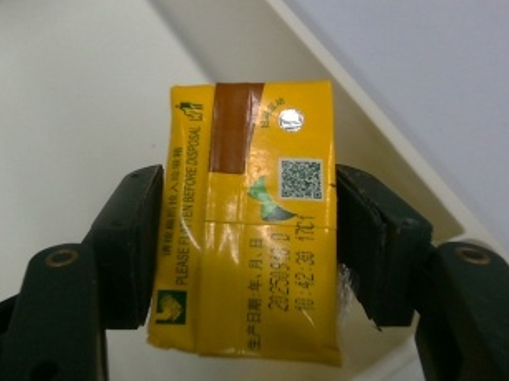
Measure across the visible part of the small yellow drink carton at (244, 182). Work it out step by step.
Real span: about 6.7 cm
Endpoints: (244, 83), (244, 356)
Span in the image = 356 - 83 = 273 px
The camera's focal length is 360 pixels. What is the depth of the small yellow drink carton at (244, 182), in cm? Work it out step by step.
Distance from the camera = focal length * real span / span in the image = 360 * 6.7 / 273 = 8.8 cm
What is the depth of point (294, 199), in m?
0.091
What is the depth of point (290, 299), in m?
0.083
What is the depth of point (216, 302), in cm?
8.9
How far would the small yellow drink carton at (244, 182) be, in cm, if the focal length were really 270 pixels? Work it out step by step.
Distance from the camera = focal length * real span / span in the image = 270 * 6.7 / 273 = 6.6 cm
